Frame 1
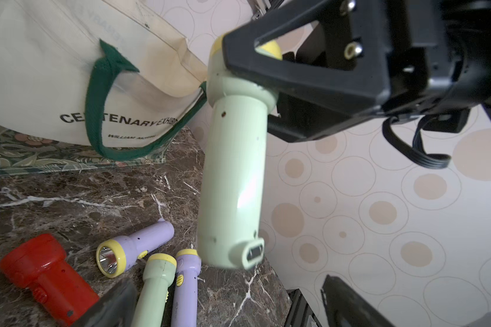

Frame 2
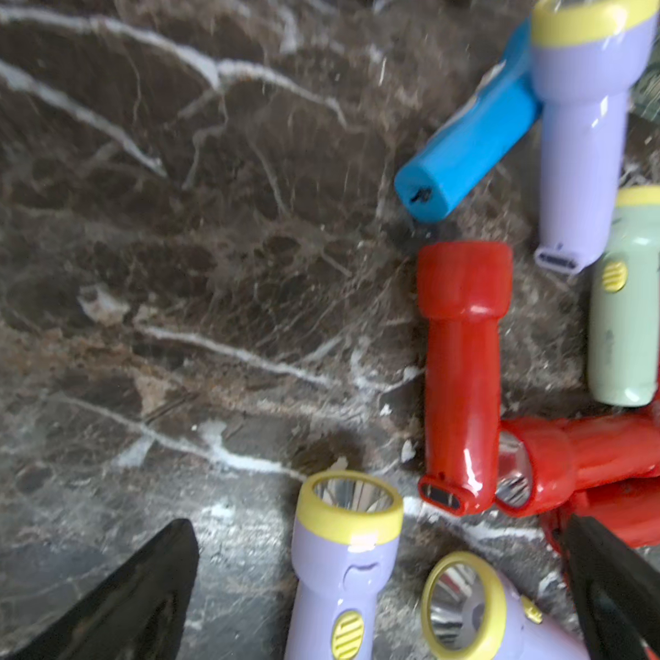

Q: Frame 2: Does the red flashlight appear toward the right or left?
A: Right.
